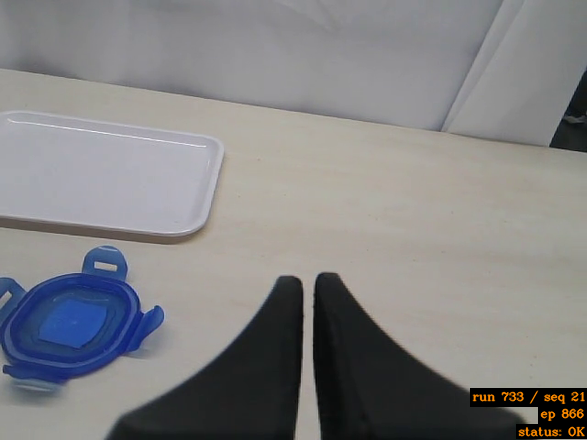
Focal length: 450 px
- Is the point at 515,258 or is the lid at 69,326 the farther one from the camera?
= point at 515,258
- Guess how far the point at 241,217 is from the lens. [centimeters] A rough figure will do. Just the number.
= 46
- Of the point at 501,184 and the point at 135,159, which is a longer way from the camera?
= point at 501,184
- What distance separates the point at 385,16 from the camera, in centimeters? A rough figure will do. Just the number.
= 64
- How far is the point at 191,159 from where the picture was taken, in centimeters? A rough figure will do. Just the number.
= 54
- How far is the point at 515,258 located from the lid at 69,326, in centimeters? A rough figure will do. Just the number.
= 42
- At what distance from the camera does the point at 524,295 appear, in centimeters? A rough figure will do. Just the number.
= 43
